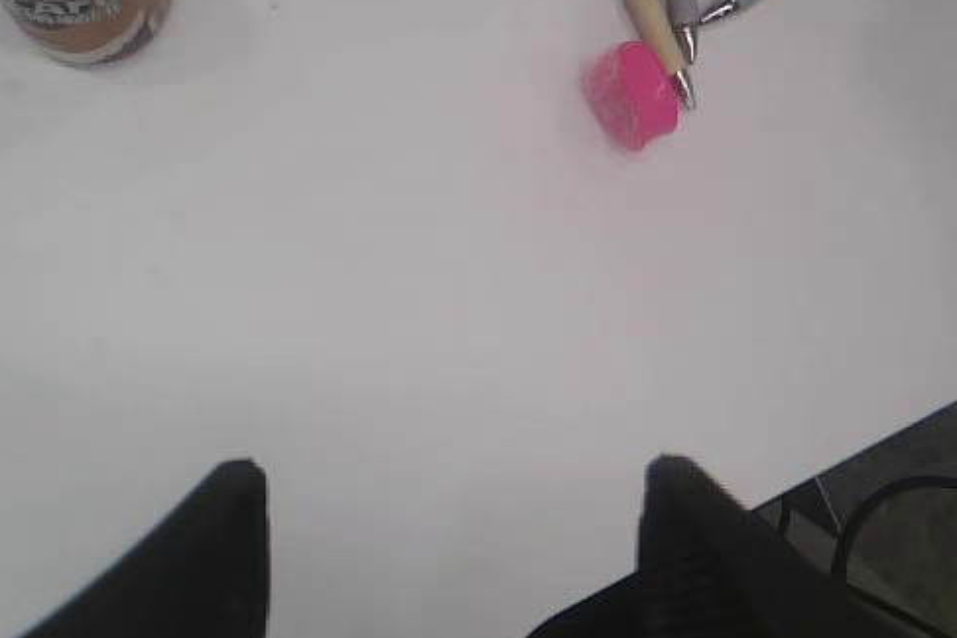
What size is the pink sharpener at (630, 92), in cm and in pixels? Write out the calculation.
Real span ≈ 3.6 cm
Endpoints: (608, 53), (656, 137)
Span in pixels = √((656 − 608)² + (137 − 53)²) = 97 px
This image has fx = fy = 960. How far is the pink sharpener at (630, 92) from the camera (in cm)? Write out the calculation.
Depth = focal length × real span / span in pixels = 960 × 3.6 / 97 = 35.6 cm
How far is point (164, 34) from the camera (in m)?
0.36
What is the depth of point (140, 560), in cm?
9.3
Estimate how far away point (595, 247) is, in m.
0.38
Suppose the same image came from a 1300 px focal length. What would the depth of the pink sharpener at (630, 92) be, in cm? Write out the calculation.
Depth = focal length × real span / span in pixels = 1300 × 3.6 / 97 = 48.2 cm
